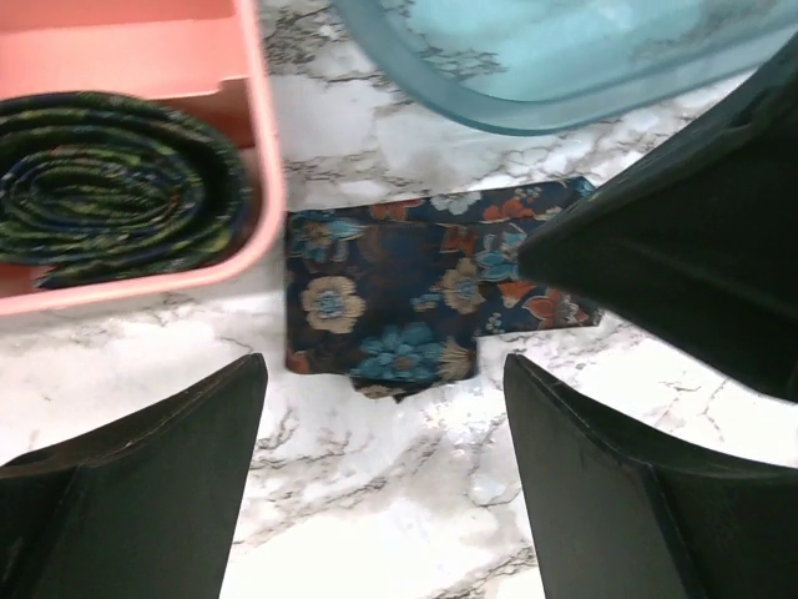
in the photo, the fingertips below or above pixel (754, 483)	above
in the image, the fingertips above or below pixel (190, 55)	below
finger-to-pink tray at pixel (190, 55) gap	0.18 m
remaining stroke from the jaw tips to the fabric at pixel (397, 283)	0.05 m
